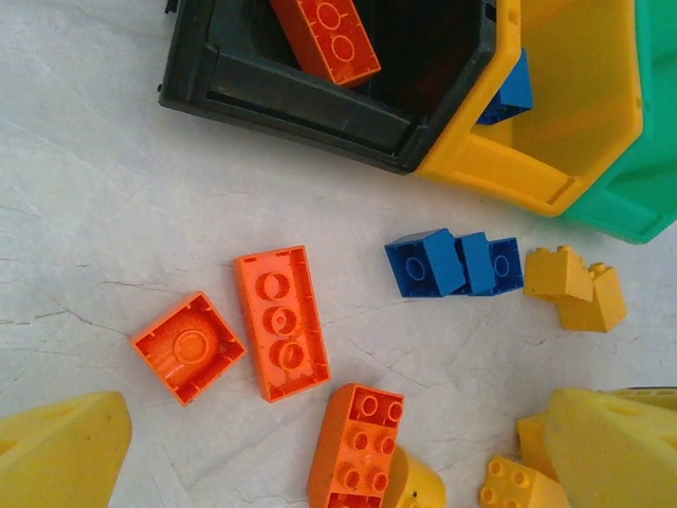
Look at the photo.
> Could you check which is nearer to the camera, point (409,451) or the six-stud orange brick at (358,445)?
six-stud orange brick at (358,445)
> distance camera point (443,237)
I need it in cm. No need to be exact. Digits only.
21
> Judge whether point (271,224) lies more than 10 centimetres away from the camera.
Yes.
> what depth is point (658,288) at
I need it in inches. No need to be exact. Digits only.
16
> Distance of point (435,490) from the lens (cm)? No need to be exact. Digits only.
21
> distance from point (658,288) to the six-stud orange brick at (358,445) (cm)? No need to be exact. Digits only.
37
